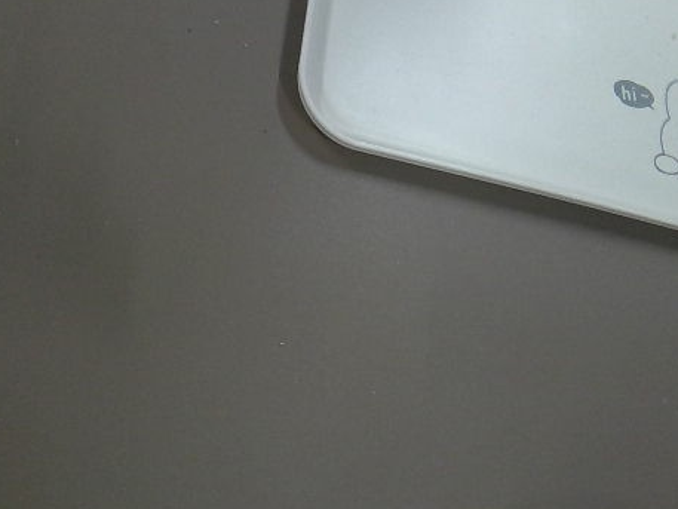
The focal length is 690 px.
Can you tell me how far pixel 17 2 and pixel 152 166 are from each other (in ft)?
0.31

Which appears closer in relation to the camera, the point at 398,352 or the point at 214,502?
the point at 214,502

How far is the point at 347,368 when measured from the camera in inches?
12.49

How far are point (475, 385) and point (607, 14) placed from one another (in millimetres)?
239

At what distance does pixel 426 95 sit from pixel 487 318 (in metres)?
0.12

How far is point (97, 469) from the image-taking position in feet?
0.89

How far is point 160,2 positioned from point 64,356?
169 millimetres

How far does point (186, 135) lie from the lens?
0.31 metres

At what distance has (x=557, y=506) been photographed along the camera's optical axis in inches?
13.44

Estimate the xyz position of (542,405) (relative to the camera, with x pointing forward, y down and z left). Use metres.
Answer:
(0.350, 0.075, -0.100)

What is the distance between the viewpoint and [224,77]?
32.4 cm

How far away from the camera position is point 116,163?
0.30 m

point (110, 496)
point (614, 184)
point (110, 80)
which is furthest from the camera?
point (614, 184)

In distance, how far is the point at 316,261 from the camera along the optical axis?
12.68 inches

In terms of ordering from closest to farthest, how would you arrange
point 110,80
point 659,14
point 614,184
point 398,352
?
point 110,80
point 398,352
point 614,184
point 659,14

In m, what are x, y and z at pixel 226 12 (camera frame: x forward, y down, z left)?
(0.331, -0.117, 0.055)

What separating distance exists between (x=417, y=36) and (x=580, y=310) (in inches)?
6.59

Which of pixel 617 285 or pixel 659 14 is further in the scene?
pixel 659 14

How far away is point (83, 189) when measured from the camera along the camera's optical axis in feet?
0.95

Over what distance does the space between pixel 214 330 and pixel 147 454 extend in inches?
2.28

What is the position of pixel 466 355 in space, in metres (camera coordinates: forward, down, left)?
(0.340, 0.049, -0.061)

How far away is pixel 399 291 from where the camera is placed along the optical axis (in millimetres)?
334

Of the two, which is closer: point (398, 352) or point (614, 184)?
point (398, 352)
